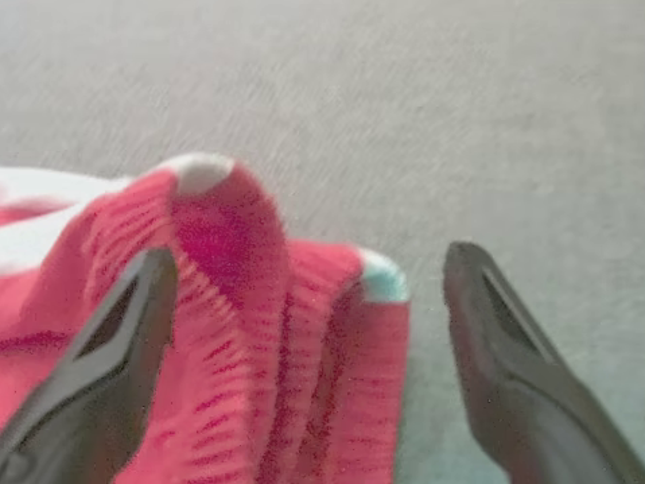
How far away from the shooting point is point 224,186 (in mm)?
140

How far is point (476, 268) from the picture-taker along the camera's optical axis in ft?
0.334

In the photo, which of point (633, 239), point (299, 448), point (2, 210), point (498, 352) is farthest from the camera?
point (2, 210)

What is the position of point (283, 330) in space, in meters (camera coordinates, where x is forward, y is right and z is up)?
(0.149, -0.009, -0.020)

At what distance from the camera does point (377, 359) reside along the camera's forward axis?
0.165 metres

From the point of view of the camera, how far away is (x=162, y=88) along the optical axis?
283 mm

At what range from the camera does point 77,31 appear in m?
0.342

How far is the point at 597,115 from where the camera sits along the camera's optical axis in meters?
0.230

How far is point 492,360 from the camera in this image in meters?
0.087

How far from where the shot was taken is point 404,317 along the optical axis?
0.170m

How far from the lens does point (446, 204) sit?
209mm

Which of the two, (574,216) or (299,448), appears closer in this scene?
(299,448)

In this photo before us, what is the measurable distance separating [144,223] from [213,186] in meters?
0.016

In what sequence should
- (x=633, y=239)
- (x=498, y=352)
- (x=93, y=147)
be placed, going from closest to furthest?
1. (x=498, y=352)
2. (x=633, y=239)
3. (x=93, y=147)

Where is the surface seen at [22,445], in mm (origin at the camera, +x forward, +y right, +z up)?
(73, -33, -22)

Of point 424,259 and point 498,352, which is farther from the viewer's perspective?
point 424,259

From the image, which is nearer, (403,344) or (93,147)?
(403,344)

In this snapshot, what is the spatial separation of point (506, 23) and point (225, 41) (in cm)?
12.7

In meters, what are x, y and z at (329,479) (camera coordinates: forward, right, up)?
(0.149, 0.001, -0.052)

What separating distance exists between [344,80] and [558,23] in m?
0.096

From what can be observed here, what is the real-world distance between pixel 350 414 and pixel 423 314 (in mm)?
38

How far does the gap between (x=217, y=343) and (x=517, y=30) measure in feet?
0.701
